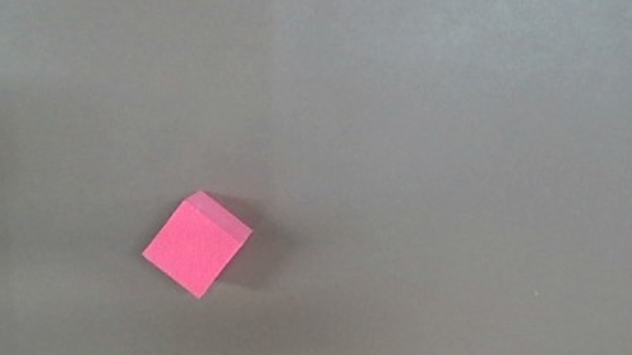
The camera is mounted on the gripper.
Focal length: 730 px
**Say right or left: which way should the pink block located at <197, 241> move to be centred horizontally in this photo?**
right

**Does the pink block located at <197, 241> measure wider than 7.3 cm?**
no

